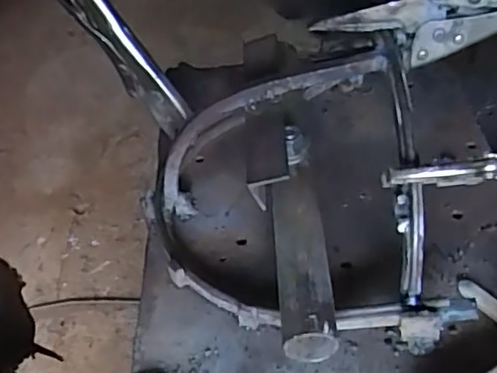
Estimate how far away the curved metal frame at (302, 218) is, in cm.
36.4
